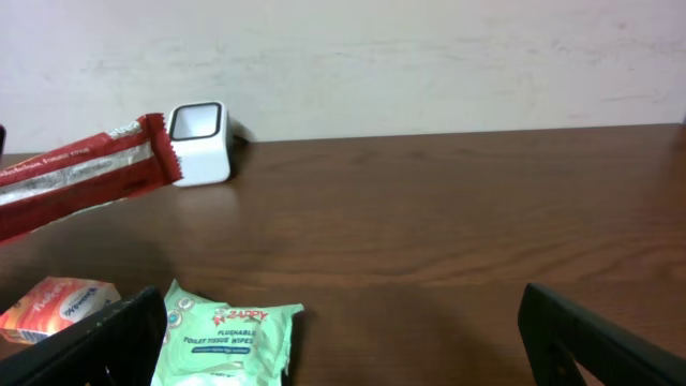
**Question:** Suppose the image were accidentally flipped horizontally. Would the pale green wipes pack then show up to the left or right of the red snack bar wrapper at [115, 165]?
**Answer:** left

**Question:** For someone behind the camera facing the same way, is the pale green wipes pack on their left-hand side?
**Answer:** yes

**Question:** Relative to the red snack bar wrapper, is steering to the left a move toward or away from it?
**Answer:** toward

